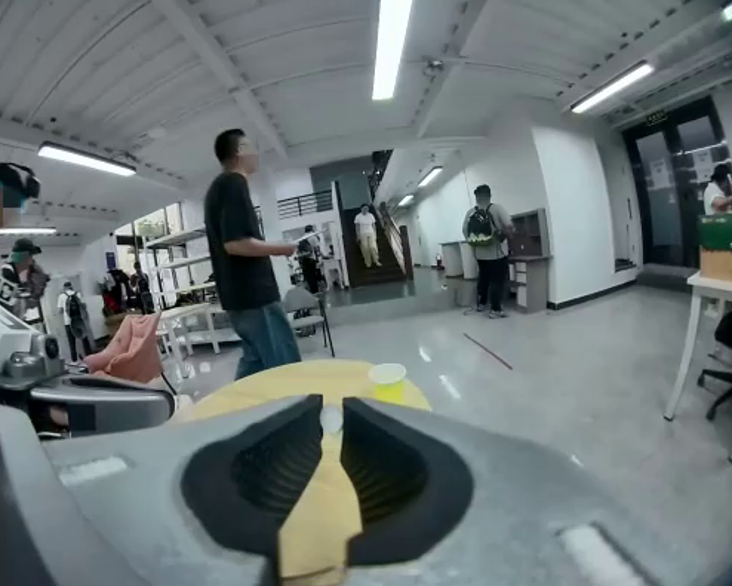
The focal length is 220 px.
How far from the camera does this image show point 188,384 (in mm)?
1954

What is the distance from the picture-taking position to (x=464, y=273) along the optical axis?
14.875 feet

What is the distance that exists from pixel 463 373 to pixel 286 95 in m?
3.337

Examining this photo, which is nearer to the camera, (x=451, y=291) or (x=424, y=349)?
(x=424, y=349)

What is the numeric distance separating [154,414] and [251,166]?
1305mm

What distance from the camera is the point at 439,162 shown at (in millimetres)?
4824

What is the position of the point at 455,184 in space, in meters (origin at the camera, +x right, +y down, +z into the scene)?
(2.066, -2.392, 4.700)

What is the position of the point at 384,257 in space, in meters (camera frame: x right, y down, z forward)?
(0.504, -0.945, 5.982)

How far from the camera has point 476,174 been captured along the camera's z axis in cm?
387.9

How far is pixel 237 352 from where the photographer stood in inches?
112.41

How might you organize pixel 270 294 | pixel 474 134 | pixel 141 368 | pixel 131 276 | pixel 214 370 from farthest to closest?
pixel 131 276 > pixel 474 134 > pixel 214 370 > pixel 141 368 > pixel 270 294

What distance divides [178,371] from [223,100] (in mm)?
3371

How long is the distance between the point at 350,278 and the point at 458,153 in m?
3.747

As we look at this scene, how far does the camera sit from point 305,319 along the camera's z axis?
102.93 inches

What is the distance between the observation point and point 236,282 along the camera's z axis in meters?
0.960

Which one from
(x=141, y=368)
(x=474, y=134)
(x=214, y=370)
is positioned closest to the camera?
(x=141, y=368)

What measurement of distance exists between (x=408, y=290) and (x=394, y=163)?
9.604 feet

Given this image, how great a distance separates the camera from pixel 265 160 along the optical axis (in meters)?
3.041

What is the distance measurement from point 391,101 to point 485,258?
2.403 metres

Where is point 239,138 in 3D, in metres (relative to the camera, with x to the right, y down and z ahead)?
(-0.653, -0.838, 0.936)

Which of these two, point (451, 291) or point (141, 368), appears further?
point (451, 291)

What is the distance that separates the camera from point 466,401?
1.488 meters

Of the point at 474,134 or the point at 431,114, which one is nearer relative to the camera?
the point at 431,114
